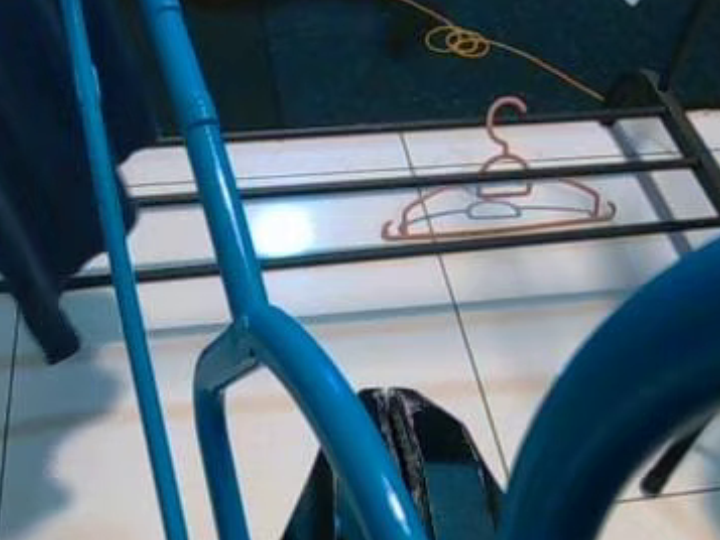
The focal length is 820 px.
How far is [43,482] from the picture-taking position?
84.6cm

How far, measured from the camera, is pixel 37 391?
910 millimetres

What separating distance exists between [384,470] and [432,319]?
981mm

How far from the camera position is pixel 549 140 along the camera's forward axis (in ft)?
4.21

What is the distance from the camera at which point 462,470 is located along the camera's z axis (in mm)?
83

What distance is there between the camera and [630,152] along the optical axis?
1.29 m

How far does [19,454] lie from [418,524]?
2.940 feet

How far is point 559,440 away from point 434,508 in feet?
0.08

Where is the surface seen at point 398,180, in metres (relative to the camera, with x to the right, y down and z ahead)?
(0.052, -0.123, 1.136)

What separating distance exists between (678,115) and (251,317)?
1149mm

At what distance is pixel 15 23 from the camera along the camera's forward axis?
580 millimetres

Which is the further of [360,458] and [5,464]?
[5,464]

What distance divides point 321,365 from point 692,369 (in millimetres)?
39

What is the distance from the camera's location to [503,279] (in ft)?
3.61

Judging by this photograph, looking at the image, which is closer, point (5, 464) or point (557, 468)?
point (557, 468)

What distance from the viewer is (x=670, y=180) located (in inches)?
49.70

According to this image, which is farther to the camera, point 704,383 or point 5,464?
point 5,464

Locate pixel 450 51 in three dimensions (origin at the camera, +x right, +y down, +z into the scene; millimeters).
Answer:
(150, -363, 1387)

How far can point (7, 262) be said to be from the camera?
56.4 centimetres

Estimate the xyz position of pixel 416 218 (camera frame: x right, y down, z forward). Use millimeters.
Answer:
(77, -71, 1148)
